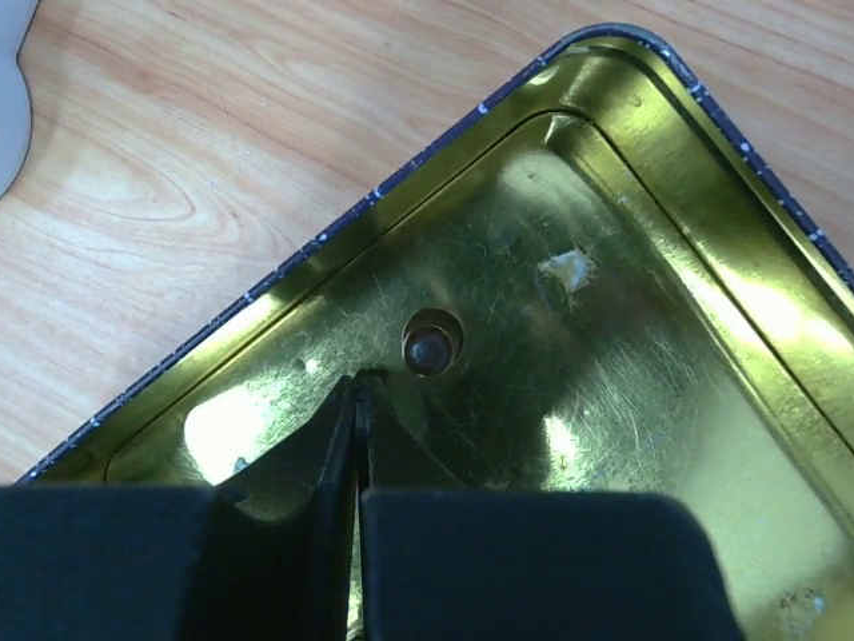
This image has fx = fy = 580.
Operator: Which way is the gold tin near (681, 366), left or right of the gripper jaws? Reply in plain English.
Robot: The side of the gripper that the gold tin is on is the right.
